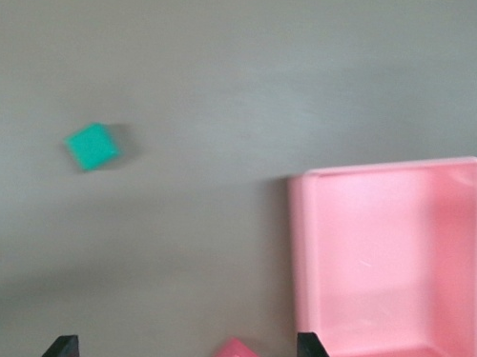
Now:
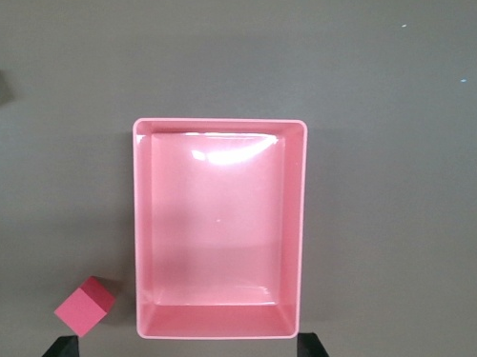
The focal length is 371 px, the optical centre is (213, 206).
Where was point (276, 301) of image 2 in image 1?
[431, 343]
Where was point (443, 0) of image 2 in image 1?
out of view
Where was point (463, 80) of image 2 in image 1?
out of view
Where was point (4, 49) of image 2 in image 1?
[128, 101]
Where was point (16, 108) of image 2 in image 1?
[144, 163]
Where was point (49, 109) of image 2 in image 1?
[180, 162]
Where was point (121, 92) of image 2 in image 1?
[259, 137]
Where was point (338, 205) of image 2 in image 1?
out of view
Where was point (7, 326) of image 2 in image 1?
out of view
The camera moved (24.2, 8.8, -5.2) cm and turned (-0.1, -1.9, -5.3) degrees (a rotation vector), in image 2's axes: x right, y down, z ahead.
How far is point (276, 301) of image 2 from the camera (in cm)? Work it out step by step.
Match in image 1: (431, 343)
Lens distortion: small
Corrected for the turn = (431, 343) rotated by (0.1, 1.9, 5.3) degrees = (434, 365)
Parallax in x = 434 - 276 = 158 px
Pixels from centre = 434 - 213 = 221 px
Depth = (focal length · move right - pixels from centre · move ahead) / parallax = (371 · 24.2 - 221 · (-5.2)) / 158 = (8978.2 - (-1149.2)) / 158 = 10127.4 / 158 = 64.1 cm
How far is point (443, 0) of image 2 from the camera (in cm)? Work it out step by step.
Match in image 1: out of view, so can't triangulate
Estimated depth ≈ 58.0 cm
